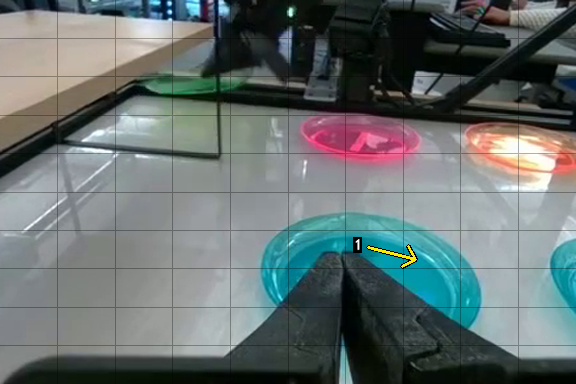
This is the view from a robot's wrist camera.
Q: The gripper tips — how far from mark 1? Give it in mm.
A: ~237 mm
